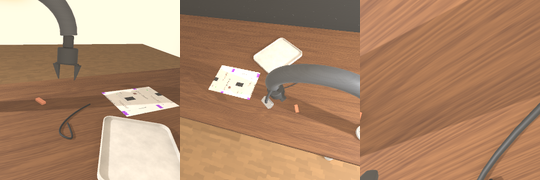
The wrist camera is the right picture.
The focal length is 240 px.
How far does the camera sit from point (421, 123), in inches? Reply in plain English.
Point (421, 123) lies at roughly 7.9 in from the camera.
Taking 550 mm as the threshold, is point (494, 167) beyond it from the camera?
No
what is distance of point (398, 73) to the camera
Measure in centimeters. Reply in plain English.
Point (398, 73) sits 16.9 cm from the camera.
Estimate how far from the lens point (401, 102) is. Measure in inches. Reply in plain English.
The camera sees point (401, 102) at a depth of 7.3 in.
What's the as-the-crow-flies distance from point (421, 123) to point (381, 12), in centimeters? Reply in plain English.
The straight-line distance between point (421, 123) and point (381, 12) is 9.7 cm.
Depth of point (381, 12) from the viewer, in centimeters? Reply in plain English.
Looking through the camera, point (381, 12) is about 14.1 cm away.
